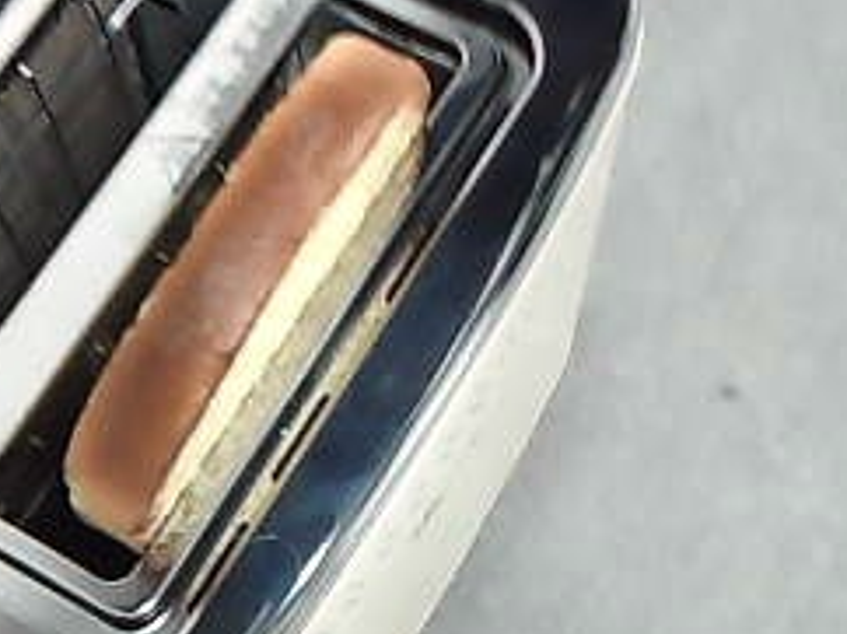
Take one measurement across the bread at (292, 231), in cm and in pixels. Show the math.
True span ≈ 10.4 cm
Opposite edges: (100, 530), (406, 57)
Span in the image = sqrt((406 - 100)^2 + (530 - 57)^2) = 563 px
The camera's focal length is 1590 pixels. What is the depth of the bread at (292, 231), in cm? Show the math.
Distance from the camera = focal length * true span / span in the image = 1590 * 10.4 / 563 = 29.4 cm
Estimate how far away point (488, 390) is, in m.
0.361
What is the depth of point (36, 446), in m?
0.334
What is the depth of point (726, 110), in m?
0.543
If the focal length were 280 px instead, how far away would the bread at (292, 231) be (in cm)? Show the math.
Distance from the camera = focal length * true span / span in the image = 280 * 10.4 / 563 = 5.2 cm
